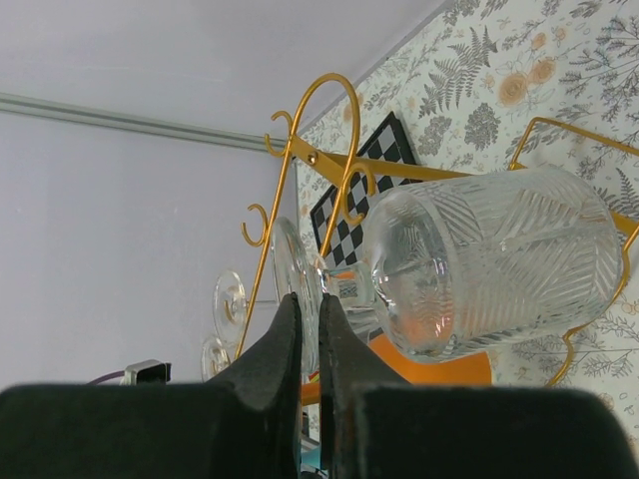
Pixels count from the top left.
* **range to point 629,432:** 0.406m
* **point 312,138 distance from lens:** 1.010m
* **point 107,35 camera distance:** 0.695m
* **point 177,377 depth from viewpoint:** 0.933m
* **straight-line distance point 550,141 to point 465,87:** 0.165m
* **foreground pick, point 465,87 vs point 550,141:** point 550,141
* **d(point 312,138, point 361,188):** 0.285m
* **estimated depth of point 361,188:** 0.782m
